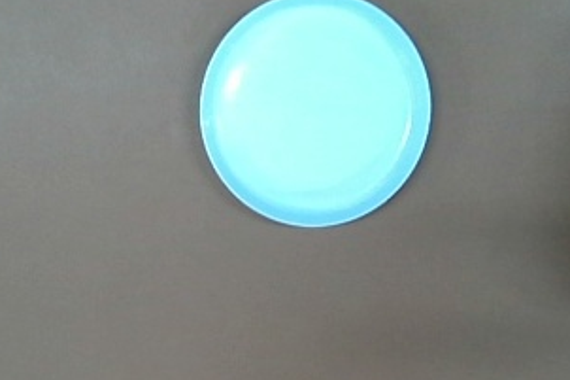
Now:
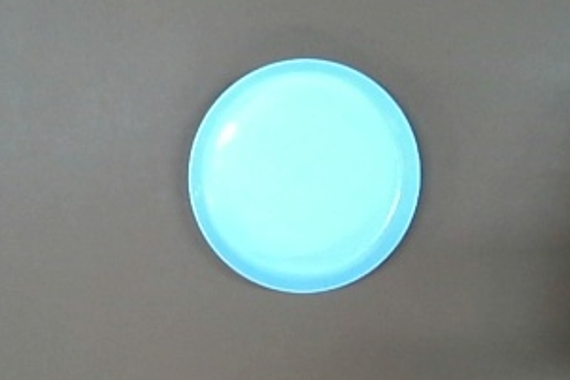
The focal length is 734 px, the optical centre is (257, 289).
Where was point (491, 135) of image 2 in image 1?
[502, 68]
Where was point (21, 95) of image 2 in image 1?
[32, 29]
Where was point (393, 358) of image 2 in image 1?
[402, 292]
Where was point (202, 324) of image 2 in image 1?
[214, 259]
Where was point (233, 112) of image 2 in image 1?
[244, 45]
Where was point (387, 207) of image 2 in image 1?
[398, 141]
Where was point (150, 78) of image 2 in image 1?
[160, 11]
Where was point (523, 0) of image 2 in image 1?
out of view
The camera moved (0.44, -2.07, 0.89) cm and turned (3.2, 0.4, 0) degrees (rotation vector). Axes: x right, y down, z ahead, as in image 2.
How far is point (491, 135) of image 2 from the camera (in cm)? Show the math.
Match in image 1: (502, 68)
Lens distortion: small
Corrected for the turn = (502, 68) rotated by (-3.2, -0.4, 0) degrees = (493, 112)
Shift in y = 112 - 135 = -23 px
Pixels from centre = 112 - 289 = -177 px
Depth = (focal length * move down - pixels from centre * move ahead) / shift = (734 * (-2.07) - (-177) * 0.89) / (-23) = (-1519.38 - (-157.53)) / (-23) = -1361.85 / (-23) = 59.2 cm
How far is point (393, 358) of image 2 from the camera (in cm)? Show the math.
Match in image 1: (402, 292)
Lens distortion: small
Corrected for the turn = (402, 292) rotated by (-3.2, -0.4, 0) degrees = (397, 333)
Shift in y = 333 - 358 = -25 px
Pixels from centre = 333 - 289 = 44 px
Depth = (focal length * move down - pixels from centre * move ahead) / shift = (734 * (-2.07) - 44 * 0.89) / (-25) = (-1519.38 - 39.16) / (-25) = -1558.54 / (-25) = 62.3 cm
